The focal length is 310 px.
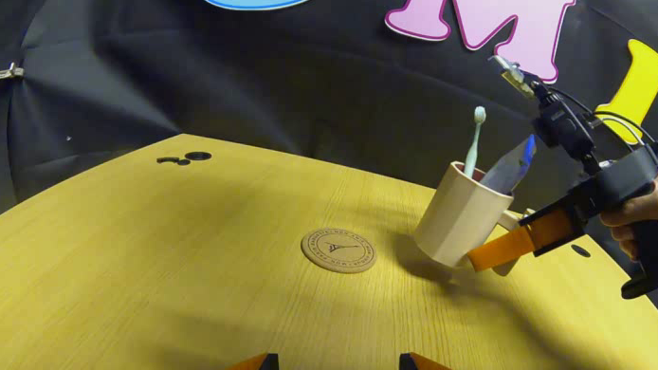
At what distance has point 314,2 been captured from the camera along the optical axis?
47.2 cm

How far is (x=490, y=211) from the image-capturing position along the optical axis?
26.6 cm

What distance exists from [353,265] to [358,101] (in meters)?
0.39

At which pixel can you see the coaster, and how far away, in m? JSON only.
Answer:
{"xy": [338, 249], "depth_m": 0.345}

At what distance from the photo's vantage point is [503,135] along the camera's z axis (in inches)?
21.83

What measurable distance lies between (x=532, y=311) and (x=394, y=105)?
47.1 centimetres

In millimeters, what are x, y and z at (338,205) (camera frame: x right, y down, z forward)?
(15, 36, 470)

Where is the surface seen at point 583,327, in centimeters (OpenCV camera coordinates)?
(33.3, 19.5, 24.7)

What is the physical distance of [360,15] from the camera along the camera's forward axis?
0.48 meters

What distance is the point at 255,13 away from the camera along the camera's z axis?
49.3 centimetres

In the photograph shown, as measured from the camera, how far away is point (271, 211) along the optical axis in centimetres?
41.0

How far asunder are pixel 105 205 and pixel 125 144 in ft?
1.22

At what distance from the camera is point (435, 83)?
1.742ft

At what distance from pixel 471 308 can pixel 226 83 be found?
2.072ft

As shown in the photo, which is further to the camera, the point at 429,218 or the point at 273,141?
the point at 273,141

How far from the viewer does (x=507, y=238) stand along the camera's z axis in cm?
26.2

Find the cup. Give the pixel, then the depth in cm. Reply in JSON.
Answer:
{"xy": [456, 215], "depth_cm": 28.2}

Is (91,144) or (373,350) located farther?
(91,144)

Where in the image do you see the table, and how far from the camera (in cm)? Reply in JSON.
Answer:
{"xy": [194, 276], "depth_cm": 25.5}

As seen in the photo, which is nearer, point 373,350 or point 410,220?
point 373,350
